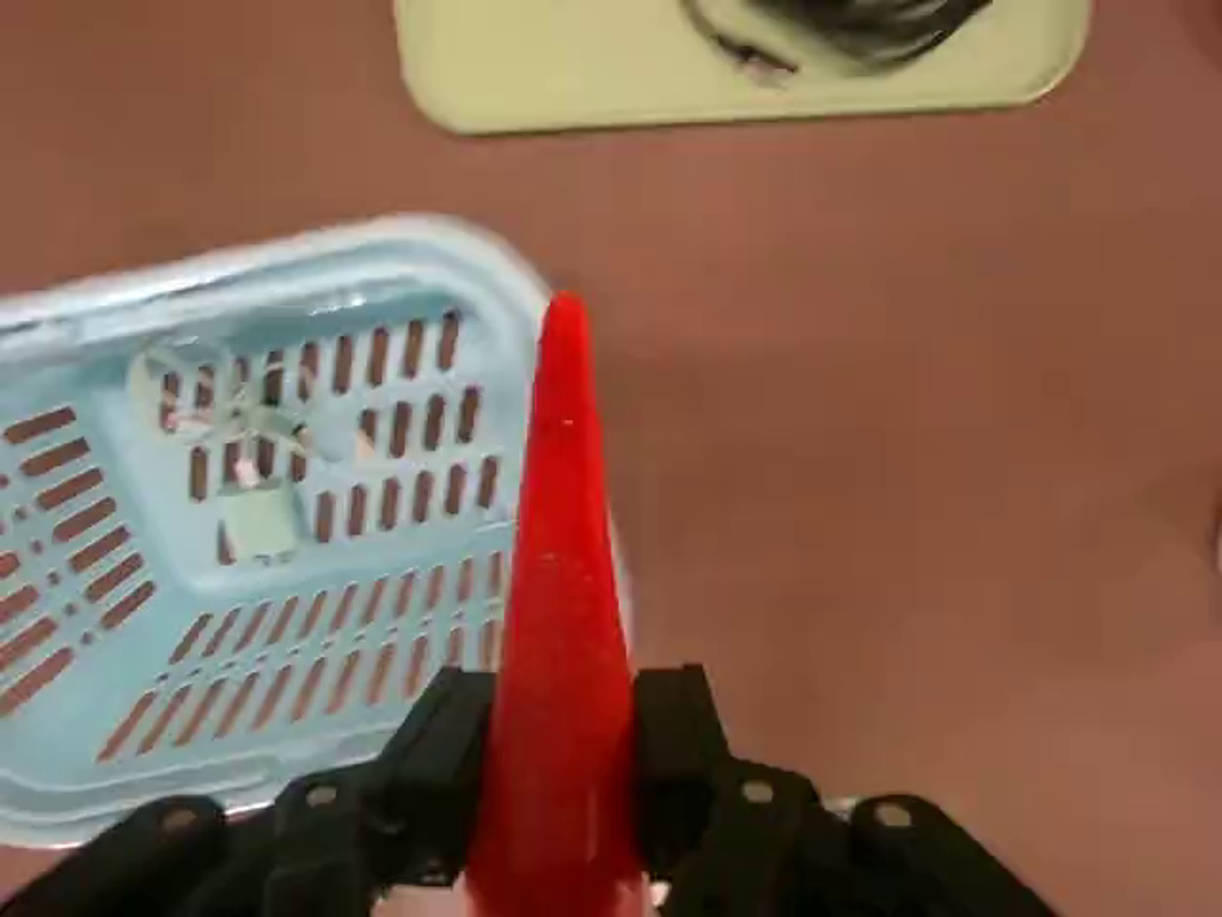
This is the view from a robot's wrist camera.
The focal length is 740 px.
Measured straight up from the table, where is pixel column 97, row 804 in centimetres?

17.3

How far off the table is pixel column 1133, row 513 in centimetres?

0.0

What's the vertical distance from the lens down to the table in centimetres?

45.5

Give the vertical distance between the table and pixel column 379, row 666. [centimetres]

11.2

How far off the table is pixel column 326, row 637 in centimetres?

7.4

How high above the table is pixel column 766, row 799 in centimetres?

37.7

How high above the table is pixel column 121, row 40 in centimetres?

0.0

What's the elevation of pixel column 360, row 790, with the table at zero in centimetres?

37.2

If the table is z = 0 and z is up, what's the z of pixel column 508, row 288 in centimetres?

17.7

